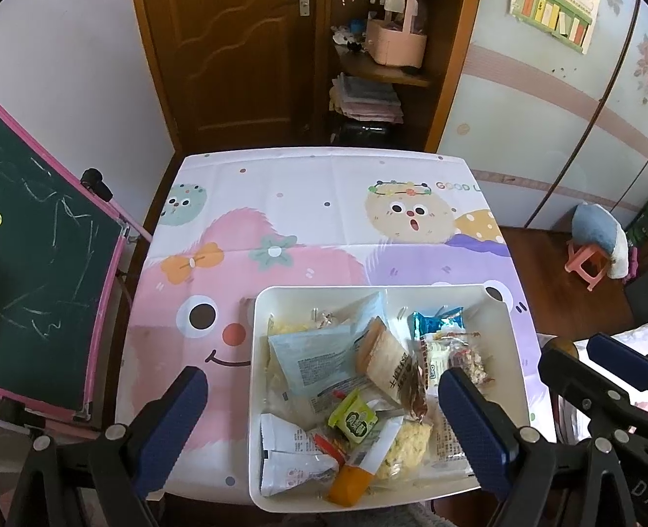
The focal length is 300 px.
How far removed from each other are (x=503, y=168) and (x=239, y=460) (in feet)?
4.540

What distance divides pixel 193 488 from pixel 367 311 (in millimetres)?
319

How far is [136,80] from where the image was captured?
103.8 cm

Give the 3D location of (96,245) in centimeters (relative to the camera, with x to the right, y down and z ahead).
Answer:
(-54.3, -5.4, 56.7)

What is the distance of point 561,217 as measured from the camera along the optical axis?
1.358 metres

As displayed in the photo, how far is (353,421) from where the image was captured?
0.283 metres

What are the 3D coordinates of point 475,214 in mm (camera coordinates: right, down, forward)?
(306, -103, 546)

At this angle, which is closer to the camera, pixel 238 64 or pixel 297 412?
pixel 297 412

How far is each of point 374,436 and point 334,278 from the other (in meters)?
0.239

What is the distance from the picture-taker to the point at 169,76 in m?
1.215

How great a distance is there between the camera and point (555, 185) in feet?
3.821

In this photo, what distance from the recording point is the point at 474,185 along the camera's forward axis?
0.600 m

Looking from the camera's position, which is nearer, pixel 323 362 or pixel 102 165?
pixel 323 362

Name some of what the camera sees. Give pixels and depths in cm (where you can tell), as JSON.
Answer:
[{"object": "pink stool", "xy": [586, 263]}, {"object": "blue wrapper", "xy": [438, 321], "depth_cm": 39.5}, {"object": "white tray", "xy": [253, 397], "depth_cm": 28.0}, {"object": "green sachet", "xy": [353, 419], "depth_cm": 28.3}, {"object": "orange-capped tube", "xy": [349, 485], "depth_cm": 23.8}, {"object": "green chalkboard", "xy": [15, 260]}]

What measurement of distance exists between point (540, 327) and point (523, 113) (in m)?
0.967

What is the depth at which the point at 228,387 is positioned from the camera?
14.01 inches

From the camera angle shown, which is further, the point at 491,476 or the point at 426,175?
the point at 426,175

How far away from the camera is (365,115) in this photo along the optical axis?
45.31 inches
